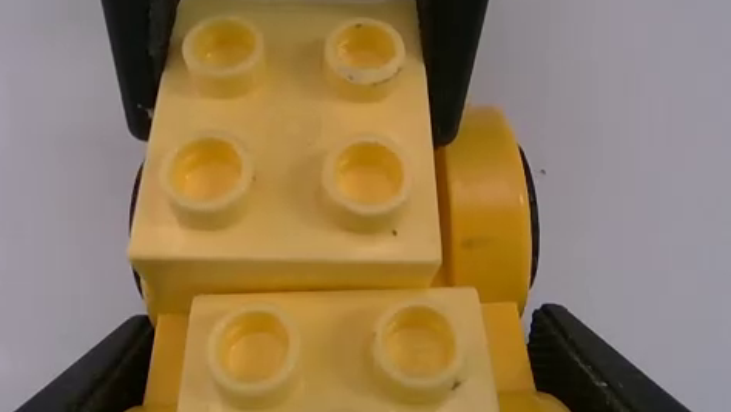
> Would a person facing the camera need to reach to their right to get the car?
1. yes
2. no
2
> If the image is turned a quarter turn counterclockwise, does the car end up lower or higher than the yellow studded block at pixel (336, 400)?
1. lower
2. higher
2
